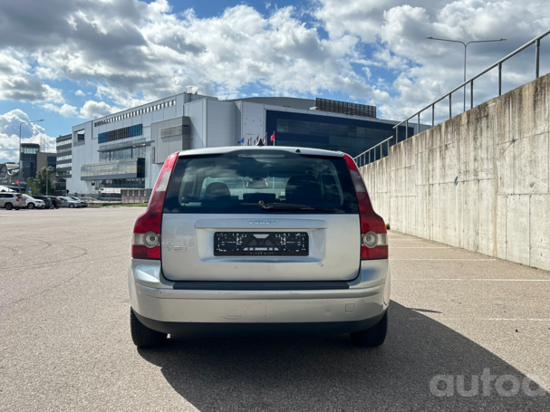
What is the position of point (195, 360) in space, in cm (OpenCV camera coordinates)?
(-60, 117, 366)

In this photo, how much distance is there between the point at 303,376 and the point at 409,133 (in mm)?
15445

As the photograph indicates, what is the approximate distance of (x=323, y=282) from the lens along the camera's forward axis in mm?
3231

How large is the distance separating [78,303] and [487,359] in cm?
428

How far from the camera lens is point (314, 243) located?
325 centimetres

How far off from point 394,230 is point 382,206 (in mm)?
2407

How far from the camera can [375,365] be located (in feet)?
11.7

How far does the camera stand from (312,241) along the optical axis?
3.25 m

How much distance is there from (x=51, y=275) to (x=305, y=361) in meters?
5.38

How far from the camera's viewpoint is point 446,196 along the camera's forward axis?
42.2 feet

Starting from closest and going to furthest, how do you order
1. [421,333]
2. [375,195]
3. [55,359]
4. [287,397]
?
[287,397] < [55,359] < [421,333] < [375,195]

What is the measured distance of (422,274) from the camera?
782 cm

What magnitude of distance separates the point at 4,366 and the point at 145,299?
48.2 inches

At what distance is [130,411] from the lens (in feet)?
9.02

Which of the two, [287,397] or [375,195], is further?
[375,195]

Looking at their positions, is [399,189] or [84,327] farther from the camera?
[399,189]

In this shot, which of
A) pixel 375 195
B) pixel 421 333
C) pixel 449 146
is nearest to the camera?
pixel 421 333

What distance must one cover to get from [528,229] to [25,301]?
8.02 m

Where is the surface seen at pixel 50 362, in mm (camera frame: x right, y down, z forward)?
(-1658, 1157, 3587)

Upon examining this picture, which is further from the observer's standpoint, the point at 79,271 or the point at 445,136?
the point at 445,136

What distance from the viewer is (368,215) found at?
3.41 m

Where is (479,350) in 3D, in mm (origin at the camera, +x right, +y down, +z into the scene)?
(1644, 1164, 3925)

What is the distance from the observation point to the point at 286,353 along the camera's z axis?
3.84 m
